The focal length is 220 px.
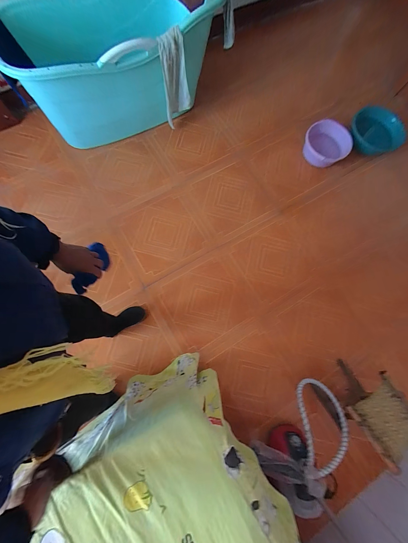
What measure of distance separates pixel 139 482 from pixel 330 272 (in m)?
1.29

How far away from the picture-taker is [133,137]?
1411 mm

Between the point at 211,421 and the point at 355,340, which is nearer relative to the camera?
the point at 211,421

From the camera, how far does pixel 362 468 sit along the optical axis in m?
1.08

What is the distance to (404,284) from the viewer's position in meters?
1.28

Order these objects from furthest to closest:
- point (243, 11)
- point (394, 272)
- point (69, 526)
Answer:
point (243, 11)
point (394, 272)
point (69, 526)

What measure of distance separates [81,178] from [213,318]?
121.4 cm

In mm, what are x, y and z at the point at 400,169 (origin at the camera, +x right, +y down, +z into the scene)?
(1357, -707, 1486)

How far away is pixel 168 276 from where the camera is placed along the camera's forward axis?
1246 millimetres

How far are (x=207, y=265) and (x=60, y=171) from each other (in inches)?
43.85

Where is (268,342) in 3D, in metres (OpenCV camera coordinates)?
(0.355, 0.397, 1.194)

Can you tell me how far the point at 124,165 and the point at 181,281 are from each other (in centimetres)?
87.7

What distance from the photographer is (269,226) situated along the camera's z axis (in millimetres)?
1334

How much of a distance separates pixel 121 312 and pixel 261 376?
0.82 meters

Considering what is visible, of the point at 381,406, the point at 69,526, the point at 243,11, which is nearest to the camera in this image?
the point at 69,526

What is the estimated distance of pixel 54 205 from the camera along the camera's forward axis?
131.6cm

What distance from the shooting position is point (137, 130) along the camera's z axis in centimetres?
155.5

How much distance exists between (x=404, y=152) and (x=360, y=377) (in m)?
1.57

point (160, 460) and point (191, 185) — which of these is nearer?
point (160, 460)

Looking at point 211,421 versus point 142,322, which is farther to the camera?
point 142,322

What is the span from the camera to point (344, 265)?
1307 millimetres

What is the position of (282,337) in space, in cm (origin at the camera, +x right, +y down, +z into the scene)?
(43.9, 37.1, 120.4)

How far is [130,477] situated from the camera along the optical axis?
1.790 feet
